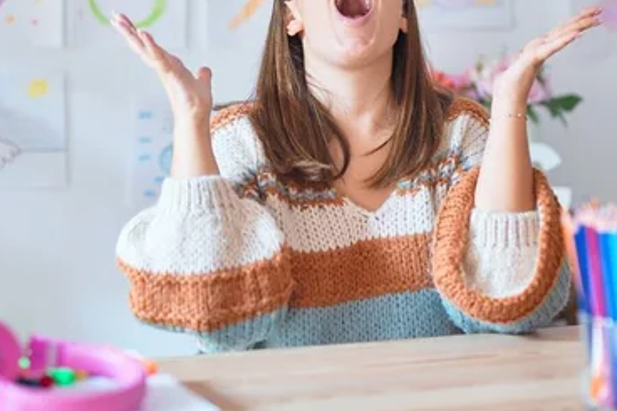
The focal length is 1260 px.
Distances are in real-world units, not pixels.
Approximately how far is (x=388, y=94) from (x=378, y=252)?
207mm

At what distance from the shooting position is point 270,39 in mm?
1546

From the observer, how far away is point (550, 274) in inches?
49.5

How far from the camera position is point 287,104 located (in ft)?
4.84

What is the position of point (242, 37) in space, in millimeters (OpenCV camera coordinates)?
(-126, -319, 2397)

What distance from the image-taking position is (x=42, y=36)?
2.26m

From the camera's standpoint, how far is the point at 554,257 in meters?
1.26

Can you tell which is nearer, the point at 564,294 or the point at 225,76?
the point at 564,294

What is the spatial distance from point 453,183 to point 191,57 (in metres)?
1.04

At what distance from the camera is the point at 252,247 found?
4.10ft

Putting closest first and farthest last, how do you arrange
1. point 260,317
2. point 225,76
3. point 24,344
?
point 24,344 < point 260,317 < point 225,76

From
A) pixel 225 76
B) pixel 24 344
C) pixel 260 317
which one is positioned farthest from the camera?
pixel 225 76

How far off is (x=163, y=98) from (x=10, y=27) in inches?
11.9

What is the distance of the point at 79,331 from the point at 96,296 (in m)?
0.07

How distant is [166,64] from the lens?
4.02 ft

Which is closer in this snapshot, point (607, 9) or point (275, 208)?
point (275, 208)

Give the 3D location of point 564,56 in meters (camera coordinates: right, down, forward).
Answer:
(0.55, -0.32, 2.68)

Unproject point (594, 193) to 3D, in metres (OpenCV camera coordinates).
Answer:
(0.63, -0.03, 2.74)

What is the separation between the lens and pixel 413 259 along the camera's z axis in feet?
4.60

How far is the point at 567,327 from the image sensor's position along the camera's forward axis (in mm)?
1310

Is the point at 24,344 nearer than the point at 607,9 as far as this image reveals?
Yes

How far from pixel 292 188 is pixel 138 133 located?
0.97 metres

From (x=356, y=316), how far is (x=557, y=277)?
0.24m
